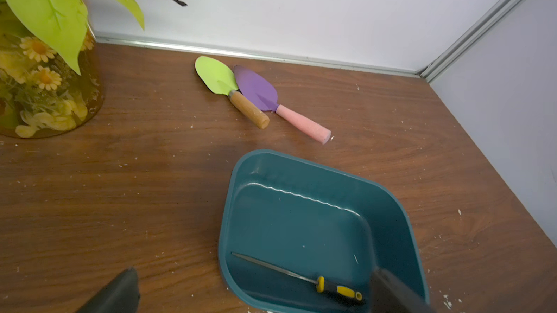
[request] Does the ray from the fingers go within 2 cm of the purple trowel at 256,87?
[reply] no
[request] sideways + vertical offset from gripper axis to the amber vase at 12,81
In cm, please. No need to be exact. Leave out the unit. Count right and up as positive.
[reply] -23, +3
[request] For alignment with the teal storage box at 308,217, would you move the gripper left or right?
[reply] right
